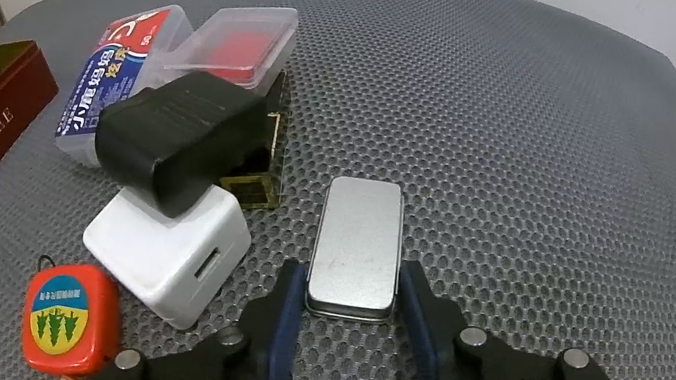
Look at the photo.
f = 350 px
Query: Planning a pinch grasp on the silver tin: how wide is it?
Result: 3 centimeters
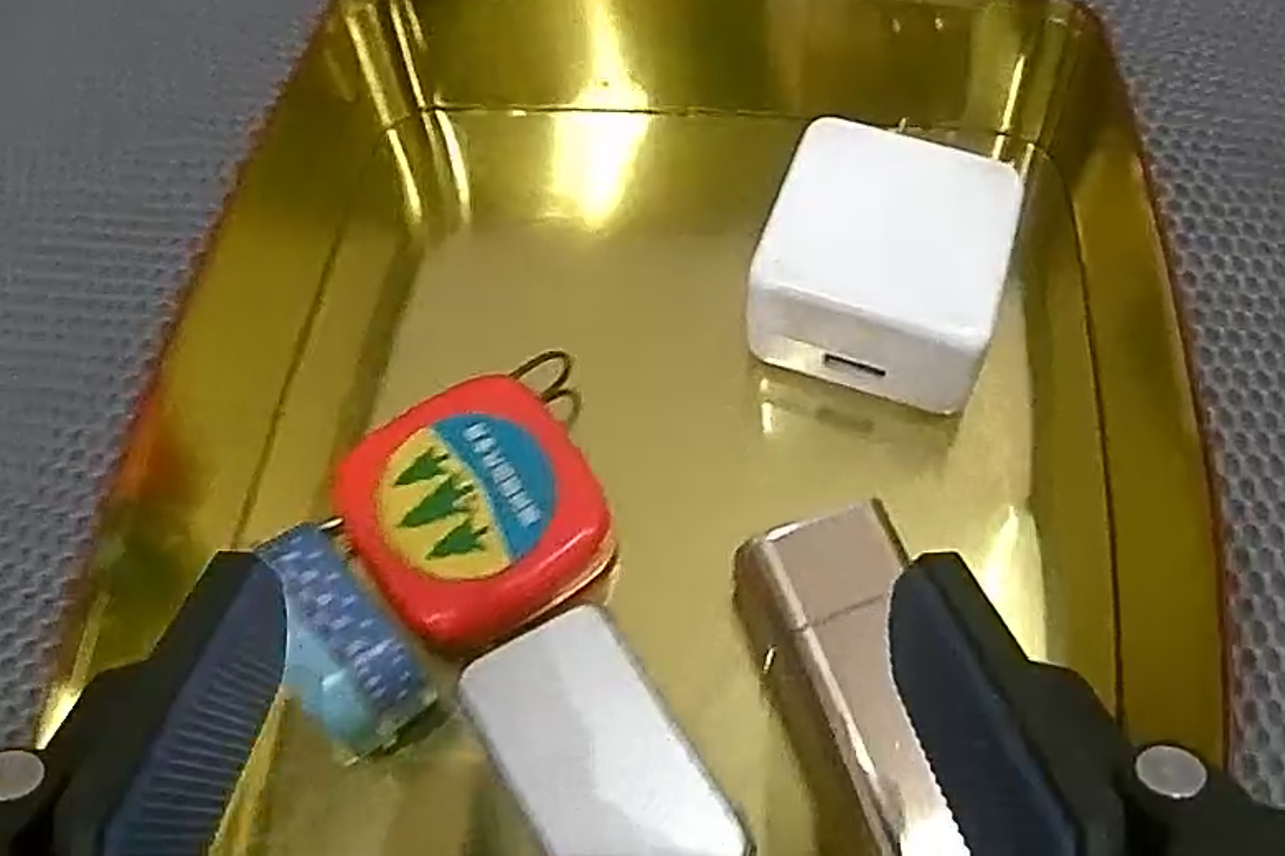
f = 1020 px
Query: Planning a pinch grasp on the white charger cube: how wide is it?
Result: 5 centimeters
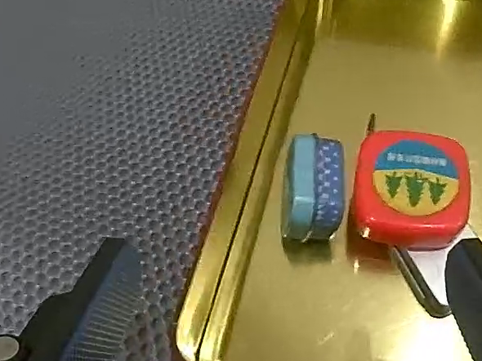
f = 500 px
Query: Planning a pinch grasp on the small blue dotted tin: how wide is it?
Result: 2 centimeters
